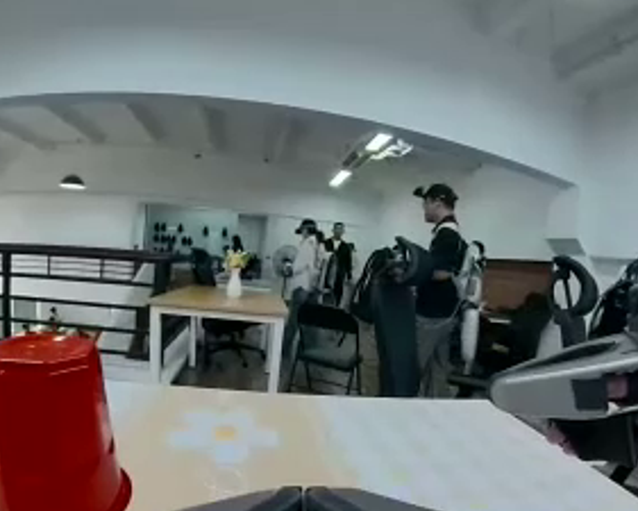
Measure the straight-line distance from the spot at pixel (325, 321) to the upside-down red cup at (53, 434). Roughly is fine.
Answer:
2.1 m
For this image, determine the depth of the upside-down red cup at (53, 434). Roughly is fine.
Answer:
0.1 m
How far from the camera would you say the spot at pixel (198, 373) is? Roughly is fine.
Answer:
2.7 m
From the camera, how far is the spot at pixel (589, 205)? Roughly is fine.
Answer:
2.8 m
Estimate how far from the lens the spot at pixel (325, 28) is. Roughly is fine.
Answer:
2.4 m
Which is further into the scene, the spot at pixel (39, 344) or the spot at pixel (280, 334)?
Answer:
The spot at pixel (280, 334)
